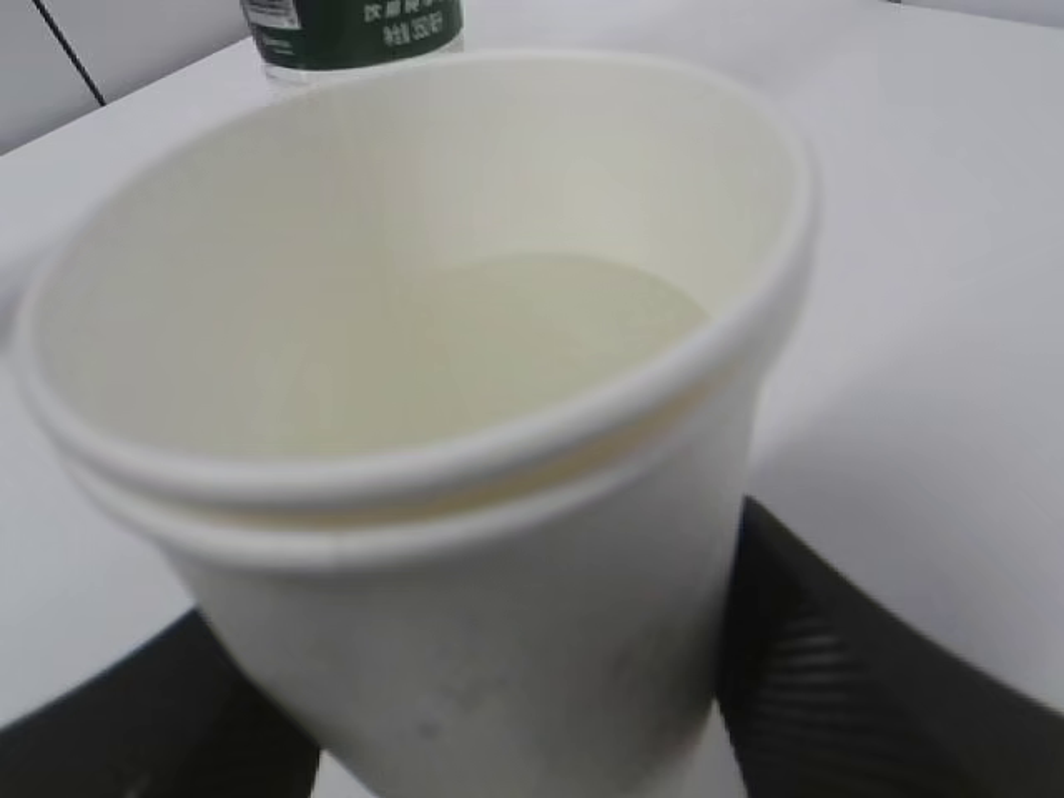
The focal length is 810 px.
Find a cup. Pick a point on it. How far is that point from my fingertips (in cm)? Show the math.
Where the fingertips would meet: pixel (527, 540), depth: about 12.1 cm
Cup: pixel (482, 610), depth: about 6.7 cm
Forward = object depth - fingertip depth = 6.7 - 12.1 = -5.4 cm
Right of the fingertips: about -0.3 cm
Down from the fingertips: about -0.6 cm
Distance = sqrt(forward^2 + right^2 + down^2) = sqrt((-5.4)^2 + (-0.3)^2 + (-0.6)^2) = 5.4 cm
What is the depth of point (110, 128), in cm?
55.9
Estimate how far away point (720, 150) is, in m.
0.09
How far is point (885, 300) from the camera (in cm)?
23.4
